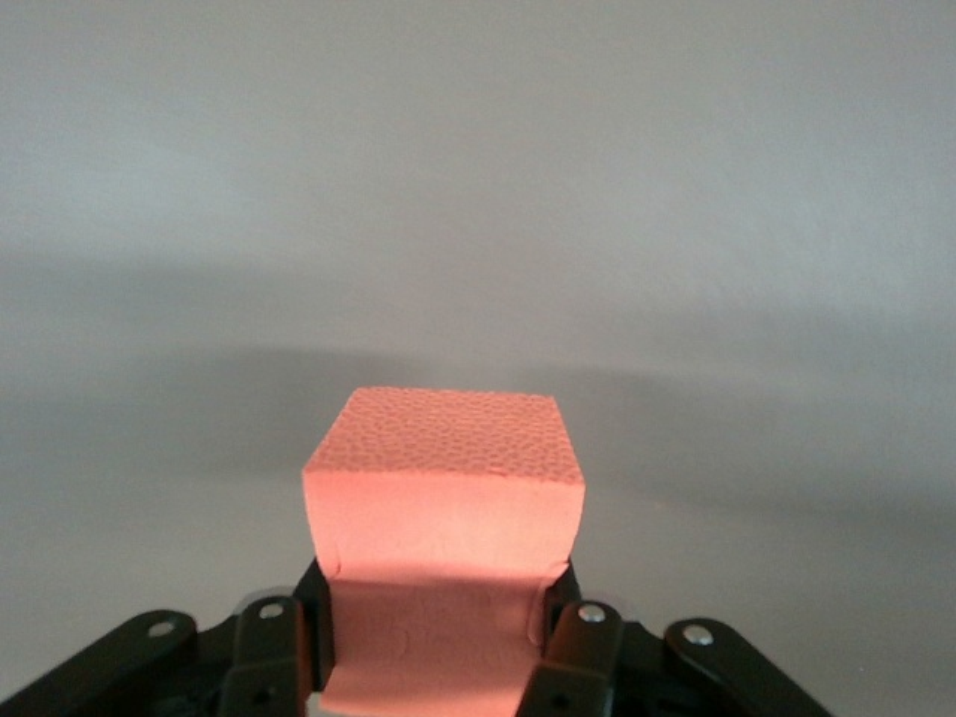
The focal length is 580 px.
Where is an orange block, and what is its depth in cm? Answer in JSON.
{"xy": [445, 493], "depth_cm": 12.5}
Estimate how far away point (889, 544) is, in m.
0.337
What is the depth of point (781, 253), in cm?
30.6
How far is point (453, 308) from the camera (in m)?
0.313
